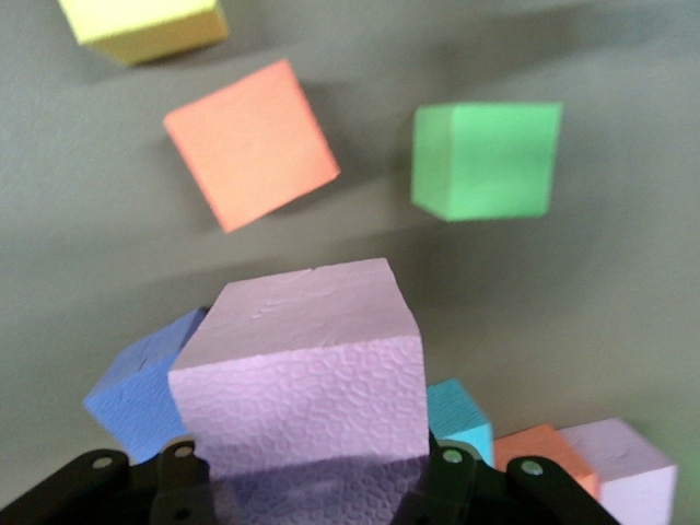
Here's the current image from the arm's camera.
required jaw opening for the orange block @ <252, 142> - 6.3 cm
the green block @ <485, 158> width estimate - 8.1 cm
estimated width of the pink block @ <300, 369> - 5.7 cm
depth to the orange block @ <252, 142> - 19.9 cm
